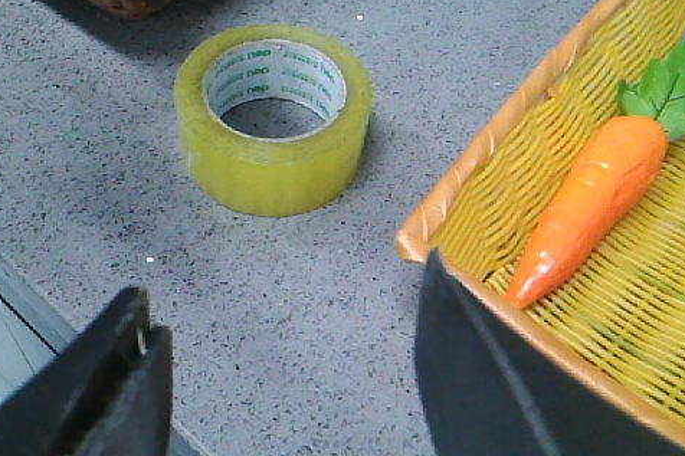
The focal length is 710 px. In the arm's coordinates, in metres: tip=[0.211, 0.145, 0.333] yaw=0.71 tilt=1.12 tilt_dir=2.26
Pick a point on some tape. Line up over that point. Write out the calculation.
Tape: pixel (268, 177)
Spot straight below the gripper: below the picture
Offset right in the picture ≈ -0.003 m
Offset up in the picture ≈ 0.184 m
Picture right, in the arm's axes = (cos(yaw), sin(yaw)) = (cos(0.71), sin(0.71)) = (0.758, 0.652)
Picture up, in the arm's axes = (-sin(yaw), cos(yaw)) = (-0.652, 0.758)
Move = offset right * picture right + offset up * picture up = -0.003 * (0.758, 0.652) + 0.184 * (-0.652, 0.758) = (-0.122, 0.138) m
Goal = tip + move = (0.211, 0.145) + (-0.122, 0.138) = (0.089, 0.283) m
Length of the move = sqrt((-0.122)^2 + 0.138^2) = 0.184 m
Lined up to begin with (within 0.02 m)? 0.184 >= 0.02, so no
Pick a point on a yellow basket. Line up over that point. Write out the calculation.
Yellow basket: pixel (642, 325)
Spot straight below the gripper: below the picture
Offset right in the picture ≈ 0.182 m
Offset up in the picture ≈ 0.119 m
Picture right, in the arm's axes = (cos(yaw), sin(yaw)) = (cos(0.71), sin(0.71)) = (0.758, 0.652)
Picture up, in the arm's axes = (-sin(yaw), cos(yaw)) = (-0.652, 0.758)
Move = offset right * picture right + offset up * picture up = 0.182 * (0.758, 0.652) + 0.119 * (-0.652, 0.758) = (0.060, 0.209) m
Goal = tip + move = (0.211, 0.145) + (0.060, 0.209) = (0.271, 0.354) m
Length of the move = sqrt(0.060^2 + 0.209^2) = 0.217 m
Lined up to begin with (within 0.02 m)? 0.217 >= 0.02, so no
